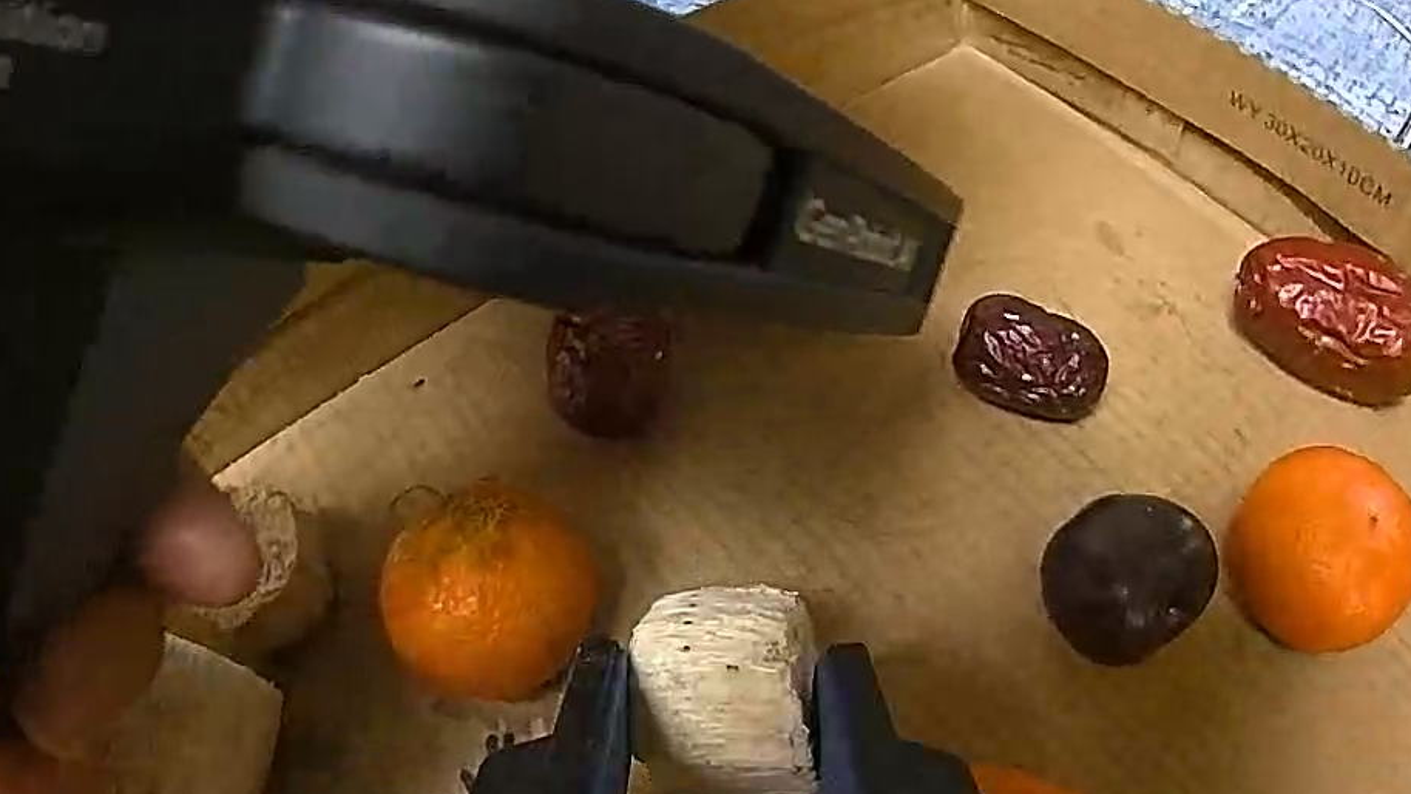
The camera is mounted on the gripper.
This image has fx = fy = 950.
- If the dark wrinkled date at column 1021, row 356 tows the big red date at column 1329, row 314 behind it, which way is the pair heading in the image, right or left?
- Left.
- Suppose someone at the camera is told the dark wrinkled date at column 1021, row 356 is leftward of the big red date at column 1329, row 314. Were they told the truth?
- Yes.
